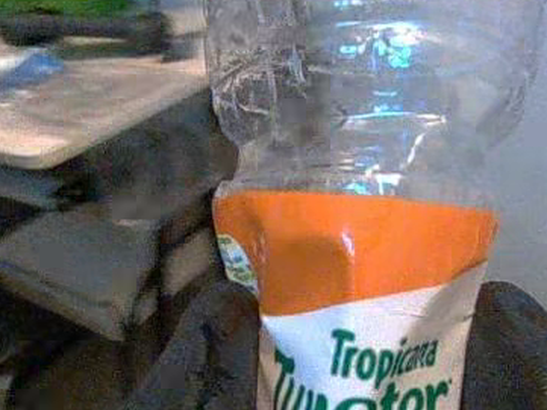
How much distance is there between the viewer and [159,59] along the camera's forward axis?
81.2 centimetres

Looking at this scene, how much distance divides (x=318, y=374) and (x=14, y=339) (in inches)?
34.47

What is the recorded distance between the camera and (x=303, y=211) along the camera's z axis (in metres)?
0.066

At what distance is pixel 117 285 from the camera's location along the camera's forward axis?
976 millimetres

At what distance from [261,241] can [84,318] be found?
3.162 ft

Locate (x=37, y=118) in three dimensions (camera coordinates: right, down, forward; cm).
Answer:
(-24.9, -8.9, 67.6)

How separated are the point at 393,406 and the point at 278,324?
15 mm

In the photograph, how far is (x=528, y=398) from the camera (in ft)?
0.202

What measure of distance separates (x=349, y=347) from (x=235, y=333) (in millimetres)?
17

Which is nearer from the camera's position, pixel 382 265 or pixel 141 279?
pixel 382 265

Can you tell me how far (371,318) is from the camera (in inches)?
2.46

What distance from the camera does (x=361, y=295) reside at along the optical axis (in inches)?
2.46

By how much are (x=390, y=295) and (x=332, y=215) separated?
1.0 centimetres

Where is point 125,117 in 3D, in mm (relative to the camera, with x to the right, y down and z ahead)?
(-149, -86, 643)

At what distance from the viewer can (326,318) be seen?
0.064 meters

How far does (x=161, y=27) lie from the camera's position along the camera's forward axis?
843mm

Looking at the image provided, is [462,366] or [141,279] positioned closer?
[462,366]

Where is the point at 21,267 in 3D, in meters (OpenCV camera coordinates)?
(-0.417, 0.106, 1.041)

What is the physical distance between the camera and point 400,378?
6.3 cm
